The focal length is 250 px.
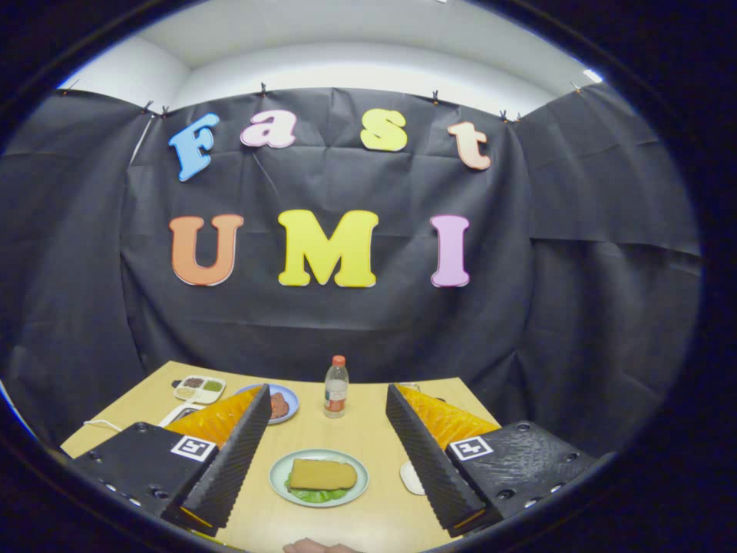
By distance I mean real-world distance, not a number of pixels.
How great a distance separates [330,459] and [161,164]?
1.350 metres

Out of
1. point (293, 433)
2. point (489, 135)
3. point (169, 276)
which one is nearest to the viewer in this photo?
point (293, 433)

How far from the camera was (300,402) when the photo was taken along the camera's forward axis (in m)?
0.661

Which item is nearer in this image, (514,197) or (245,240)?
(245,240)

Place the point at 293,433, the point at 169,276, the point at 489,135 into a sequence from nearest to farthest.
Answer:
the point at 293,433, the point at 169,276, the point at 489,135

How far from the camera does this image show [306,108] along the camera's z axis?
30.44 inches

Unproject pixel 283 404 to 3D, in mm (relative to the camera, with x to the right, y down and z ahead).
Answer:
(-235, 432, 601)

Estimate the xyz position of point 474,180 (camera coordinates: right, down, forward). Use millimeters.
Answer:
(458, -459, 898)

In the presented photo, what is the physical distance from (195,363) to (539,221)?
1.646 m

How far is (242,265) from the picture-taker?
0.835 metres

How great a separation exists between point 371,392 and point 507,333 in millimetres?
664

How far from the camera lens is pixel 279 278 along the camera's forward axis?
2.853 feet

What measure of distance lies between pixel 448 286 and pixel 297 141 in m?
0.875

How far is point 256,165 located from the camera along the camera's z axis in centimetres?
78.9

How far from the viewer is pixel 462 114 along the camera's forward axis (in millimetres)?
853

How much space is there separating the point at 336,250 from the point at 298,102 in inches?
30.47

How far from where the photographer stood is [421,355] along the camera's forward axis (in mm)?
968

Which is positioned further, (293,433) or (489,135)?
(489,135)

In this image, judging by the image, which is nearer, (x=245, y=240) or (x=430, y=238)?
(x=245, y=240)

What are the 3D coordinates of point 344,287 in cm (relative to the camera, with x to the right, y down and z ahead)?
(-8.8, 4.7, 90.5)

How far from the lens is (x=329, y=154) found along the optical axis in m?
0.824

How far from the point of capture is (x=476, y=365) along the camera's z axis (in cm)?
97.7

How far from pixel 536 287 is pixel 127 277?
69.37 inches
